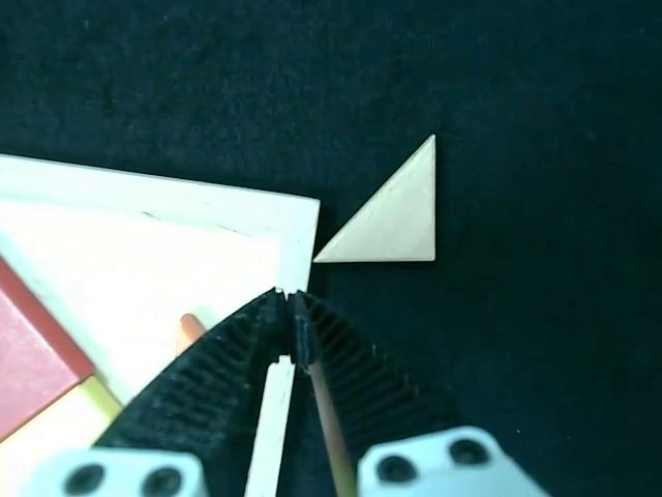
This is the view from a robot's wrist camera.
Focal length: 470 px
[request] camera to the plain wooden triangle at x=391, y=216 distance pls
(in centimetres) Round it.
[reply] 14
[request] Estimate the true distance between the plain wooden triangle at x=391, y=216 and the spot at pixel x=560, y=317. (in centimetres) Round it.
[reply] 6
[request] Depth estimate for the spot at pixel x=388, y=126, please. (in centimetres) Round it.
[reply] 14
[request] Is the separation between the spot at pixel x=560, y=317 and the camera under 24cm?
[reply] yes
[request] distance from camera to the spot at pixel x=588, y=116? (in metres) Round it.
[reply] 0.13
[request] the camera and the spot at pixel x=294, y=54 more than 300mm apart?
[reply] no
